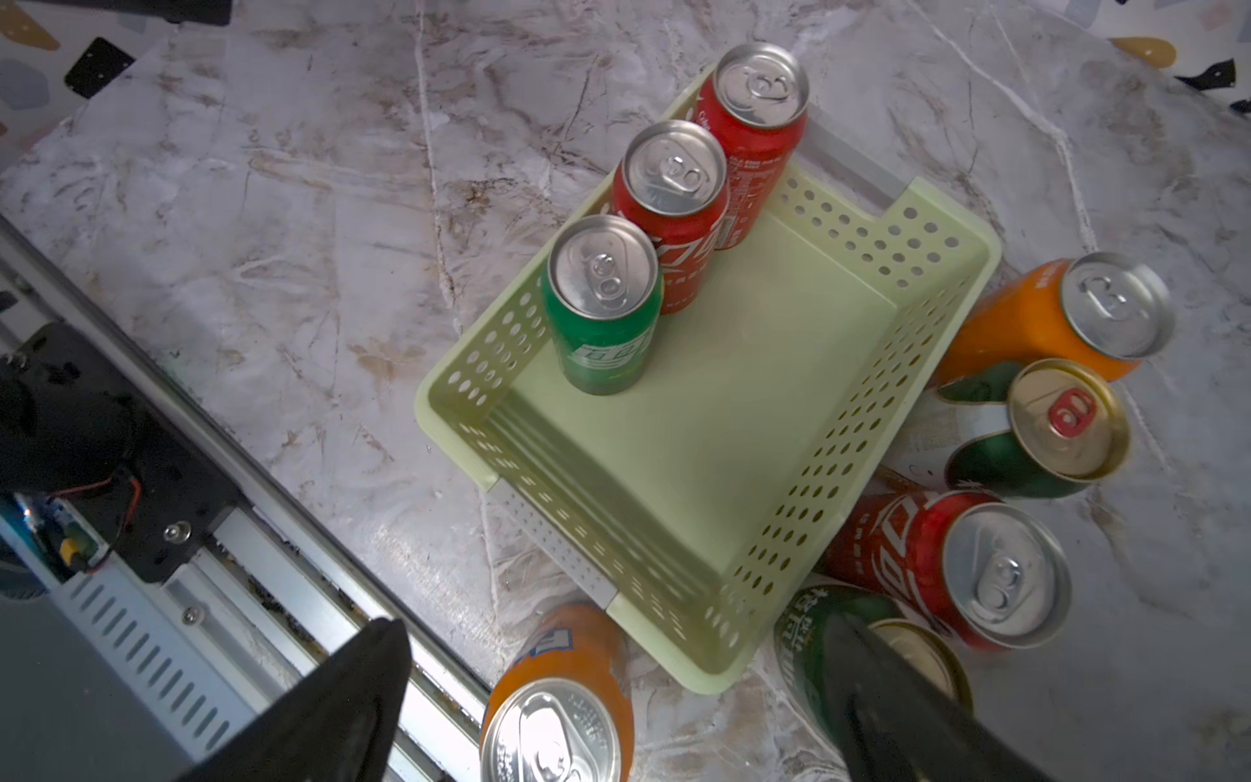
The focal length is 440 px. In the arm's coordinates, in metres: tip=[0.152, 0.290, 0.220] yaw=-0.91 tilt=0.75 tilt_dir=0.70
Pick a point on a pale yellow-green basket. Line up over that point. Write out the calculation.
Pale yellow-green basket: pixel (684, 487)
Going straight down, the gripper lands at: (629, 568)
Gap right in the image ≈ 0.037 m
Gap up in the image ≈ 0.047 m
Image right, in the arm's axes = (cos(yaw), sin(yaw)) = (cos(-0.91), sin(-0.91)) = (0.614, -0.790)
Image up, in the arm's axes = (-sin(yaw), cos(yaw)) = (0.790, 0.614)
Move = gap right × image right + gap up × image up = 0.037 × (0.614, -0.790) + 0.047 × (0.790, 0.614) = (0.060, 0.000) m
Target = tip + move = (0.152, 0.290) + (0.060, 0.000) = (0.212, 0.290) m
Distance to move = √(0.060² + 0.000²) = 0.060 m
Already lined up (within 0.02 m)? 0.060 ≥ 0.02, so no
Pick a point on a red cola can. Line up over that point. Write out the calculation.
Red cola can: pixel (953, 552)
Going straight down, the gripper lands at: (629, 568)
Gap right in the image ≈ 0.142 m
Gap up in the image ≈ 0.014 m
Image right, in the arm's axes = (cos(yaw), sin(yaw)) = (cos(-0.91), sin(-0.91)) = (0.614, -0.790)
Image up, in the arm's axes = (-sin(yaw), cos(yaw)) = (0.790, 0.614)
Move = gap right × image right + gap up × image up = 0.142 × (0.614, -0.790) + 0.014 × (0.790, 0.614) = (0.098, -0.104) m
Target = tip + move = (0.152, 0.290) + (0.098, -0.104) = (0.250, 0.186) m
Distance to move = √(0.098² + (-0.104)²) = 0.143 m
Already lined up (within 0.02 m)? 0.143 ≥ 0.02, so no
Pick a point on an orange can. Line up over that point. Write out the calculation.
Orange can: pixel (558, 726)
Going straight down, the gripper lands at: (629, 568)
Gap right in the image ≈ -0.027 m
Gap up in the image ≈ -0.048 m
Image right, in the arm's axes = (cos(yaw), sin(yaw)) = (cos(-0.91), sin(-0.91)) = (0.614, -0.790)
Image up, in the arm's axes = (-sin(yaw), cos(yaw)) = (0.790, 0.614)
Move = gap right × image right + gap up × image up = -0.027 × (0.614, -0.790) + (-0.048) × (0.790, 0.614) = (-0.054, -0.008) m
Target = tip + move = (0.152, 0.290) + (-0.054, -0.008) = (0.098, 0.282) m
Distance to move = √((-0.054)² + (-0.008)²) = 0.055 m
Already lined up (within 0.02 m)? 0.055 ≥ 0.02, so no
